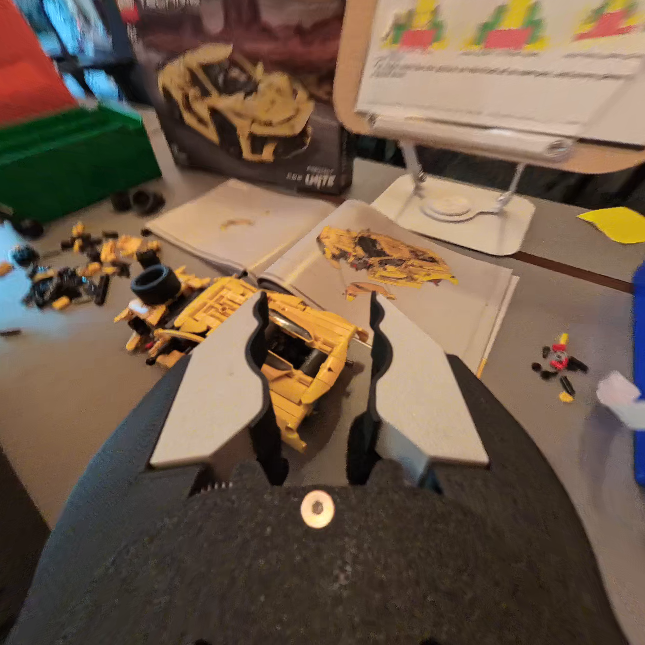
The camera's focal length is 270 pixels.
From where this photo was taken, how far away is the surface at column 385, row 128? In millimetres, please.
315 millimetres.
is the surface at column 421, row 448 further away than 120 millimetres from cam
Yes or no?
No.
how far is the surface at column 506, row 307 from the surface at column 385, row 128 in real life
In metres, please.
0.249 metres.
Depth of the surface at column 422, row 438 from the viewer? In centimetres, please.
6.5 centimetres.
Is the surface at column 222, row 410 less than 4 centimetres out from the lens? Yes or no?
No.
